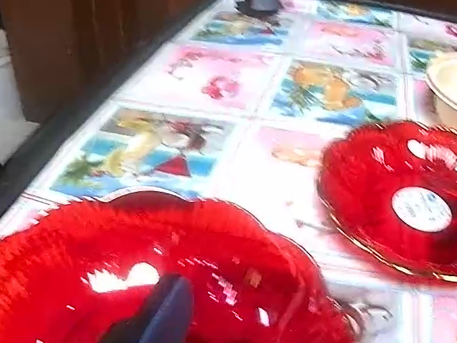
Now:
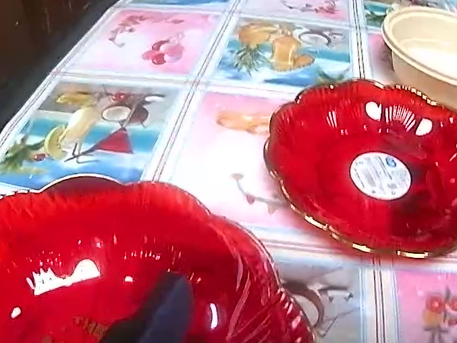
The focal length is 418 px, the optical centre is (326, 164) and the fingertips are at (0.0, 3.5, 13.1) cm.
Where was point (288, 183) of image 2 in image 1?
[338, 211]
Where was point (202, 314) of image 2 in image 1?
[252, 320]
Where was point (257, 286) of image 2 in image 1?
[306, 299]
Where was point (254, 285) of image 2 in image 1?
[303, 298]
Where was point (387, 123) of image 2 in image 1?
[430, 161]
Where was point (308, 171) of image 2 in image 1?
[355, 202]
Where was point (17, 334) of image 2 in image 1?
[68, 327]
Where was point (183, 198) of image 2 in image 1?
[242, 215]
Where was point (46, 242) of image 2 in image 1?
[106, 247]
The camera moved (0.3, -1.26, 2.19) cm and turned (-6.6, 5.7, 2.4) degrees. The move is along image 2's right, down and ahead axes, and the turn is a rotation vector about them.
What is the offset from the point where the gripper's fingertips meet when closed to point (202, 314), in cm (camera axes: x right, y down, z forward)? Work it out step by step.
Match in image 1: (252, 320)
Lens distortion: noticeable, but triangulation still works here
With the camera's turn undone = (252, 320) rotated by (6.6, -5.7, -2.4) degrees = (217, 274)
Parallax in y = 274 - 314 = -40 px
Pixels from centre = 274 - 164 = 110 px
Depth = (focal length * move down - pixels from centre * move ahead) / parallax = (418 * (-1.26) - 110 * 2.19) / (-40) = (-526.68 - 240.9) / (-40) = -767.58 / (-40) = 19.2 cm
Right of the camera ≈ -6.2 cm
Down from the camera ≈ 7.5 cm
Offset = (right, down, depth) - fingertips = (-6.2, 7.5, 19.2) - (0.0, 3.5, 13.1) = (-6.2, 4.0, 6.1) cm
Would the fingertips close on that exact spot? no
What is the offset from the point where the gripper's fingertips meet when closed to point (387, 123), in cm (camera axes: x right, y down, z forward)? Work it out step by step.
Match in image 1: (430, 161)
Lens distortion: small
With the camera's turn undone = (430, 161) rotated by (6.6, -5.7, -2.4) degrees = (386, 110)
Parallax in y = 110 - 123 = -13 px
Pixels from centre = 110 - 164 = -54 px
Depth = (focal length * move down - pixels from centre * move ahead) / parallax = (418 * (-1.26) - (-54) * 2.19) / (-13) = (-526.68 - (-118.26)) / (-13) = -408.42 / (-13) = 31.4 cm
Right of the camera = (x - centre x) * depth / focal length = (387 - 326) * 31.4 / 418 = 4.6 cm
Down from the camera = (y - centre y) * depth / focal length = (123 - 164) * 31.4 / 418 = -3.1 cm
Offset = (right, down, depth) - fingertips = (4.6, -3.1, 31.4) - (0.0, 3.5, 13.1) = (4.6, -6.6, 18.3) cm
Would the fingertips close on that exact spot? no
